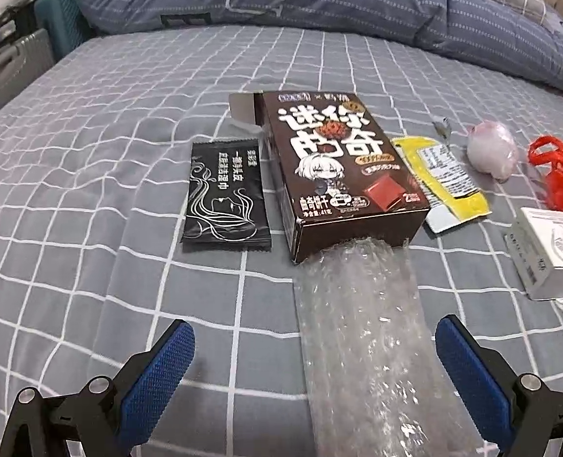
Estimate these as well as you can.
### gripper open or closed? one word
Open

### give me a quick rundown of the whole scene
A gripper with blue-padded fingers is over a grey fabric surface with a white grid pattern. A brown box with Chinese lettering sits near the middle, with a black sachet to its left, a yellow packet to its right and clear plastic in front. A pinkish bundle, a red item and part of a white box are over on the right side.

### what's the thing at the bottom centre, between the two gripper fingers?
It's a crinkly clear plastic bag or wrap.

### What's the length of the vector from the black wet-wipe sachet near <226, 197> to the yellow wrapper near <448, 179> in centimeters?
19.7 centimeters

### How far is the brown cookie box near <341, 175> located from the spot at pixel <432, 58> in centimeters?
62.5 centimeters

